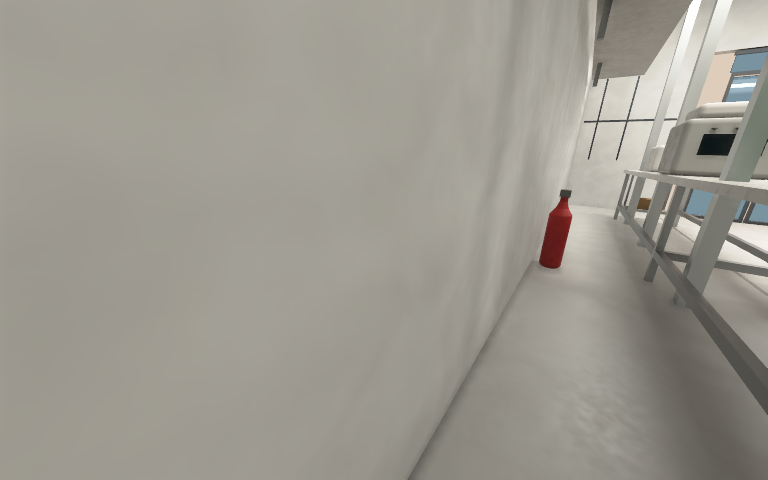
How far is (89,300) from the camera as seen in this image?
183mm

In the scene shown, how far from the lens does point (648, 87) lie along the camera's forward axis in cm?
547.6

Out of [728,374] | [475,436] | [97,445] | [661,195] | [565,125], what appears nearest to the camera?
[97,445]

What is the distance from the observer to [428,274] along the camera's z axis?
0.652m

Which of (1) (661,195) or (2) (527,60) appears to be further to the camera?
(1) (661,195)

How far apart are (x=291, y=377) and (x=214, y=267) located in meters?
0.187

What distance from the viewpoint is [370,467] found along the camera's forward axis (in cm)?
60.2

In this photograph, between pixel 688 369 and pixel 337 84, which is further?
pixel 688 369

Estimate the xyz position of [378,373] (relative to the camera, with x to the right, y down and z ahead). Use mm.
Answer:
(-11, 264, 544)

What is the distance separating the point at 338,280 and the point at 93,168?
0.873ft

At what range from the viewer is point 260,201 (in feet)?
0.882

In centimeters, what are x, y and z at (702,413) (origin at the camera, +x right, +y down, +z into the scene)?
(128.1, 69.8, 110.6)

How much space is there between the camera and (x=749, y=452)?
961mm

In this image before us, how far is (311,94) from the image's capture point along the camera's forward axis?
29.2 centimetres

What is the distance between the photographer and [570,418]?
1.061 meters

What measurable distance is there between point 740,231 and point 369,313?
704.3 centimetres

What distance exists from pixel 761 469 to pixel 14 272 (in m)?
1.796

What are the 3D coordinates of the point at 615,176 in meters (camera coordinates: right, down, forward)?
(5.092, -1.397, 6.052)

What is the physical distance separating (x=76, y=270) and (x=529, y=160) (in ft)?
5.582

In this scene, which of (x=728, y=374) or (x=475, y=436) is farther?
(x=728, y=374)

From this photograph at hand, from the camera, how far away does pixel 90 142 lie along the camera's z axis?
0.170 metres

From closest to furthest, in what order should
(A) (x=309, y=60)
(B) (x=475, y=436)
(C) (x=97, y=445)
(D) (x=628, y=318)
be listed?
(C) (x=97, y=445), (A) (x=309, y=60), (B) (x=475, y=436), (D) (x=628, y=318)

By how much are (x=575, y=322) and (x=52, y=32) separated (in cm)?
216.4
